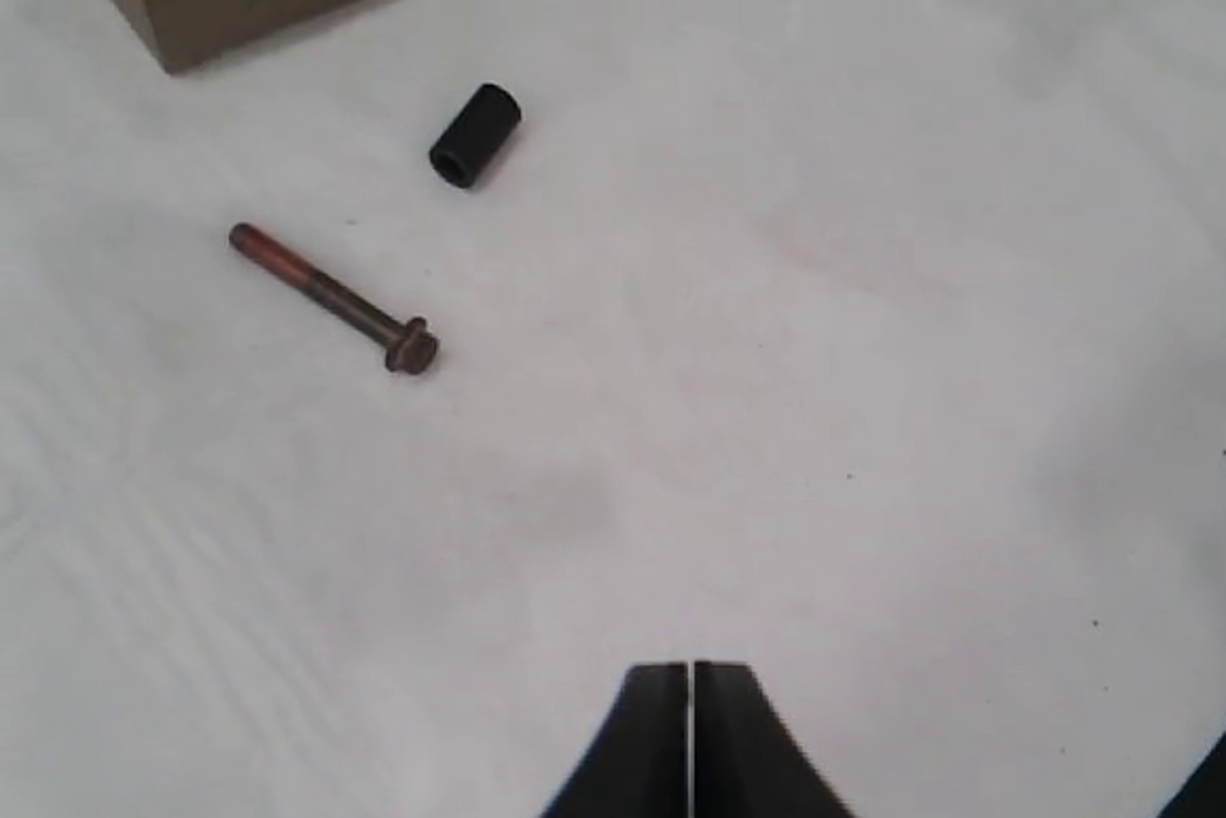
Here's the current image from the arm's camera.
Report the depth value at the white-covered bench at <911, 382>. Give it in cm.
Roughly 40.8cm from the viewpoint.
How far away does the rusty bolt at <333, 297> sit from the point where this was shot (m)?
0.345m.
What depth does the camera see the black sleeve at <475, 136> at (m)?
Estimated at 0.370m.
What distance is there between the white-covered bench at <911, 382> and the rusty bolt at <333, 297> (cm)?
About 21.5cm, straight-line.
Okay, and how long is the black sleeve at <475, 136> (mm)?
Around 38mm, longest side.
